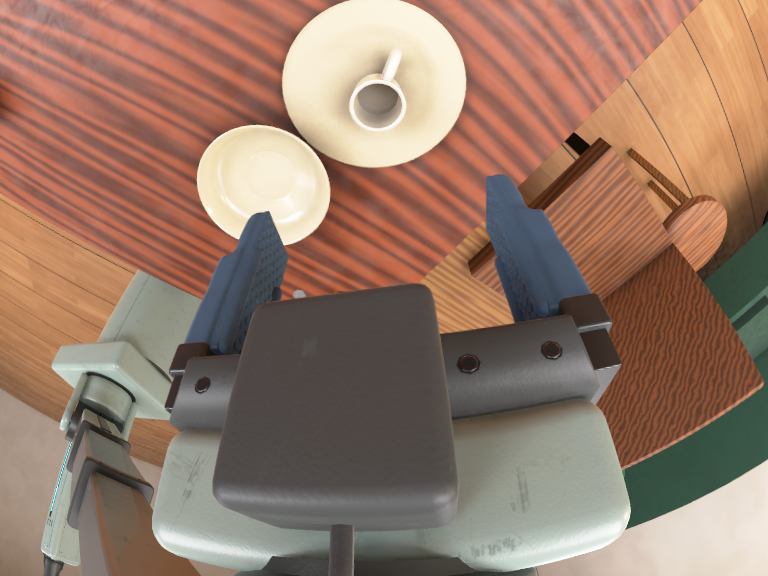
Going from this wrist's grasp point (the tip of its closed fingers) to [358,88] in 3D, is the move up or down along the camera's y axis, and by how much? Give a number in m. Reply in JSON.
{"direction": "up", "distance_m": 0.175}

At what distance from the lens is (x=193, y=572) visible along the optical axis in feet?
0.44

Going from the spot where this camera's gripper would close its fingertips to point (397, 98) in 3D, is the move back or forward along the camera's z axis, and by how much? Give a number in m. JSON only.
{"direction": "forward", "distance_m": 0.226}

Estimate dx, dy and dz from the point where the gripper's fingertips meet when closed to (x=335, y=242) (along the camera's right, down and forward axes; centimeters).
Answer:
(-7.3, -3.9, 39.1)

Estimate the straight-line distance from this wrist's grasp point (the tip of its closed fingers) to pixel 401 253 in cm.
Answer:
41.1

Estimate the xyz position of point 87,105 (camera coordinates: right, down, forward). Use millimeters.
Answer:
(-436, -268, 346)

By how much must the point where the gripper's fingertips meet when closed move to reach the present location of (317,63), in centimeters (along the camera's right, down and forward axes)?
(-7.5, -22.8, 19.6)

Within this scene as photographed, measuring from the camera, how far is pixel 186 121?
1.287 feet

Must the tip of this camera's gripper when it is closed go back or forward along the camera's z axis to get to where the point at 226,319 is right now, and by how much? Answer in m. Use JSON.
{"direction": "back", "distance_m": 0.050}

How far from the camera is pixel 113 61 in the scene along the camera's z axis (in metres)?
0.31

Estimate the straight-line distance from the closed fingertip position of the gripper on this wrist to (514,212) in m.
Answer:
0.06

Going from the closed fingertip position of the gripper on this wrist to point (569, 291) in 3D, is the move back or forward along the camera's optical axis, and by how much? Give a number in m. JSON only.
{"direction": "back", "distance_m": 0.067}

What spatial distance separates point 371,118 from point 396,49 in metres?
0.09

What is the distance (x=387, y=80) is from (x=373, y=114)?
0.228ft

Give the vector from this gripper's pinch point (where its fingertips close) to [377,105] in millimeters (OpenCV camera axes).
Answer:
(-6, -187, 232)

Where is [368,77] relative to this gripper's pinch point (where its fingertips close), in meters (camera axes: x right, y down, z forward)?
(-0.015, -0.201, 0.191)

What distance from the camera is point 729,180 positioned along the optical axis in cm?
117.6

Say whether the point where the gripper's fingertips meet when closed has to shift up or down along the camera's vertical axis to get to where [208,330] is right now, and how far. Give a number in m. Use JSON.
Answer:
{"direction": "down", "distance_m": 0.045}

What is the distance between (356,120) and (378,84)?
0.207 ft

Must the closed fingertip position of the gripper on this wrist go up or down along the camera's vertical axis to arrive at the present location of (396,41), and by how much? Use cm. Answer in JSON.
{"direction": "up", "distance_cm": 24.8}
